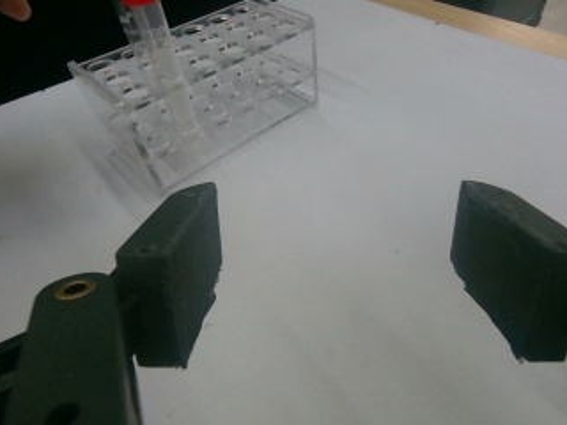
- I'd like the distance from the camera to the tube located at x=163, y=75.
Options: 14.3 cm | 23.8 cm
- 23.8 cm
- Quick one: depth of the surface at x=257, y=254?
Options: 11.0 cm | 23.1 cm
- 23.1 cm
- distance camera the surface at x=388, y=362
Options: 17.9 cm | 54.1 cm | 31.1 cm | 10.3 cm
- 17.9 cm
